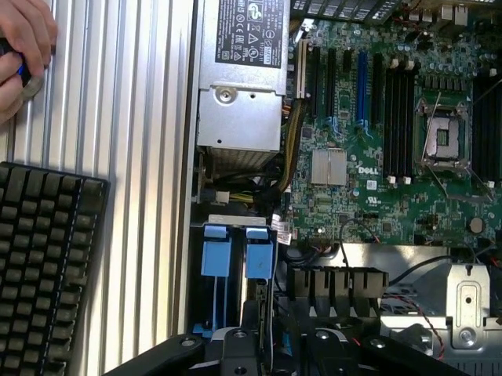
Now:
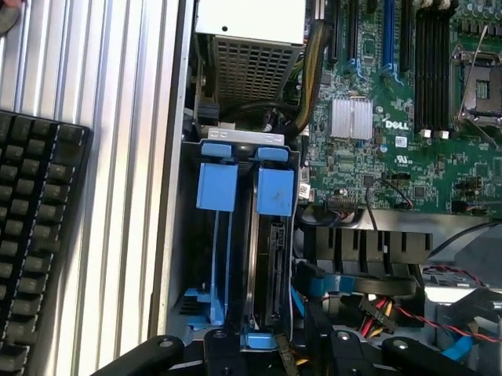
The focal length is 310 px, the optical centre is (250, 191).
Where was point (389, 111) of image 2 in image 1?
[361, 159]
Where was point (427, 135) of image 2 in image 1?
[393, 181]
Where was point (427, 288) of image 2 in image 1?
[382, 317]
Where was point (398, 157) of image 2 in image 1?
[369, 198]
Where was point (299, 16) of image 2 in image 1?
[276, 129]
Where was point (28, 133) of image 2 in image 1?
[58, 189]
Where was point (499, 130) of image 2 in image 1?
[455, 173]
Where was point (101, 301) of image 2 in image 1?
[121, 323]
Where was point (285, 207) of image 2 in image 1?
[266, 272]
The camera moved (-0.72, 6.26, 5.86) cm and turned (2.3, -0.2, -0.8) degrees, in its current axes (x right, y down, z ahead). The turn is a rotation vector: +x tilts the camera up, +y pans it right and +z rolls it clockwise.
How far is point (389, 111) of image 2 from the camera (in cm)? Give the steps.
Same point in image 1: (361, 159)
Lens distortion: small
With the camera's turn undone = (361, 159) rotated by (-2.3, 0.2, 0.8) degrees = (362, 173)
Shift in y = 173 - 111 = 62 px
Pixels from centre = 173 - 191 = -18 px
Depth = (focal length * move down - pixels from centre * move ahead) / shift = (310 * 6.26 - (-18) * 5.86) / 62 = (1940.6 - (-105.48)) / 62 = 2046.08 / 62 = 33.0 cm
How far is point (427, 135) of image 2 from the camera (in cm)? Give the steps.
Same point in image 1: (393, 181)
Lens distortion: small
With the camera's turn undone = (393, 181) rotated by (-2.3, 0.2, 0.8) degrees = (394, 195)
Shift in y = 195 - 135 = 60 px
Pixels from centre = 195 - 191 = 4 px
Depth = (focal length * move down - pixels from centre * move ahead) / shift = (310 * 6.26 - 4 * 5.86) / 60 = (1940.6 - 23.44) / 60 = 1917.16 / 60 = 32.0 cm
